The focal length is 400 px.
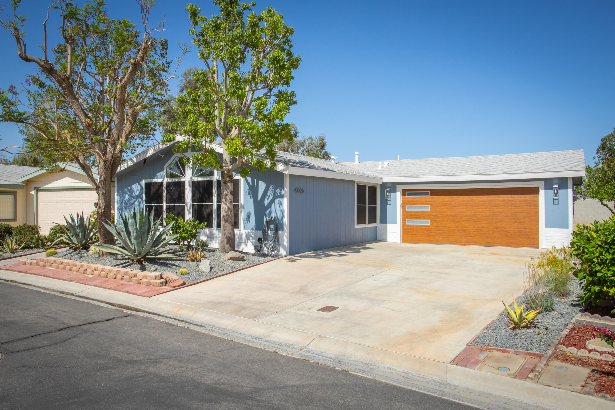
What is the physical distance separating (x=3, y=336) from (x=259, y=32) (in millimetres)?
9219

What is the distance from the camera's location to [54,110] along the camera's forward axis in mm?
14766

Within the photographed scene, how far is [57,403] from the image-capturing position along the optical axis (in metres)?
3.79

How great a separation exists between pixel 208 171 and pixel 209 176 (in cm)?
19

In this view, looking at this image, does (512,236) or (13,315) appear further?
(512,236)

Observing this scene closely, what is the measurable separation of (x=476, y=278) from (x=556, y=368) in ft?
16.2

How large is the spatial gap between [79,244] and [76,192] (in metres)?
6.41

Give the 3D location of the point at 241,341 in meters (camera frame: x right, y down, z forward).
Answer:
(-0.95, 1.98, 5.80)

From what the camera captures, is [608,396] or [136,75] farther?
[136,75]

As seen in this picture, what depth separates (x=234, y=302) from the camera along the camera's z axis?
25.2ft

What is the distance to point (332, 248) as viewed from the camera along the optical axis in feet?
46.3

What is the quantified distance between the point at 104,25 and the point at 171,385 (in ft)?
48.7

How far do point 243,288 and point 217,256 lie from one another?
3.09 m

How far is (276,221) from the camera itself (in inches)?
489

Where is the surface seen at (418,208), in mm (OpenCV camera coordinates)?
(4581, 156, 16562)

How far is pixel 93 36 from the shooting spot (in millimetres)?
13695

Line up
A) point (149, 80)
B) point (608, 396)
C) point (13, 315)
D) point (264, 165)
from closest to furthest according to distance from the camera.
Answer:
point (608, 396)
point (13, 315)
point (264, 165)
point (149, 80)

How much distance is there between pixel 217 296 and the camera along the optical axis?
8.10 meters

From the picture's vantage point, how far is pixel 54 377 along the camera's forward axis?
14.4ft

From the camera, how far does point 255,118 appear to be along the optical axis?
11.2 m

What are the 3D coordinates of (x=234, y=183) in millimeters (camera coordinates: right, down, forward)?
(-2468, -710, 13578)

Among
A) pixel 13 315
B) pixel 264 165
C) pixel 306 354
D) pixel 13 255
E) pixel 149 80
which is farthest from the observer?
pixel 149 80

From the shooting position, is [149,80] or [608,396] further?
[149,80]
